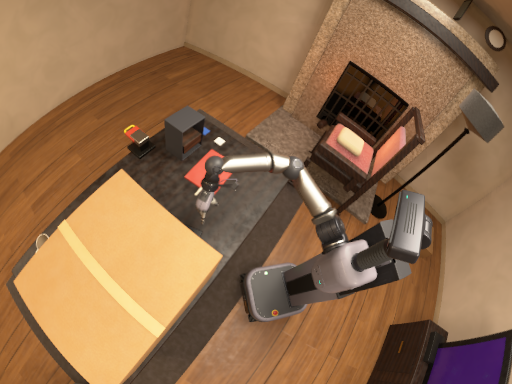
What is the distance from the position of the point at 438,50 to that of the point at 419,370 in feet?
9.380

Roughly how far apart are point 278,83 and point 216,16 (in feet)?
5.078

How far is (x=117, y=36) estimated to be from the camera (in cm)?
209.5

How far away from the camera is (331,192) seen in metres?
2.304

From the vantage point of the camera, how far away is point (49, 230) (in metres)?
0.707

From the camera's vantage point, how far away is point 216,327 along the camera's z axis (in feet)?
4.567

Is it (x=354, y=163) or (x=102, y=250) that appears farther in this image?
(x=354, y=163)

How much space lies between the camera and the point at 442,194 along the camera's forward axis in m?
2.554

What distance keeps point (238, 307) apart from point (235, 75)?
3.187 m

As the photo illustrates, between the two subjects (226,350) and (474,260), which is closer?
(226,350)

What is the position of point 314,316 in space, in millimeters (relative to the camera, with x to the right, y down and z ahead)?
(500, 1063, 1621)

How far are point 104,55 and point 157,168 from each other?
8.720 ft

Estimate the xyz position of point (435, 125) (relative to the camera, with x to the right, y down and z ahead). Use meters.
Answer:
(1.996, -0.740, 1.786)

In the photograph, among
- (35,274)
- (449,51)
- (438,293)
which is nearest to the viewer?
(35,274)

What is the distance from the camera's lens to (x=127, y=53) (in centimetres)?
247.0

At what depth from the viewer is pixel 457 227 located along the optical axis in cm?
238.9

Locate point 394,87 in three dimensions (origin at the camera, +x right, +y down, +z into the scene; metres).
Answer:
(1.460, -1.102, 1.809)

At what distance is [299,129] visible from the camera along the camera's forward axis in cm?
271.6

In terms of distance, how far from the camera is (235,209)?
105.8 centimetres

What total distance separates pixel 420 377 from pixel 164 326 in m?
2.058

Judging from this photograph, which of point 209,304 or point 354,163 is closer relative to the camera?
point 209,304

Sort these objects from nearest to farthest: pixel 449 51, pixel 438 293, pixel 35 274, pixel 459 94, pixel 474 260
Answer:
pixel 35 274 → pixel 449 51 → pixel 459 94 → pixel 474 260 → pixel 438 293

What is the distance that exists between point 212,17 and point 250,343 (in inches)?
166.85
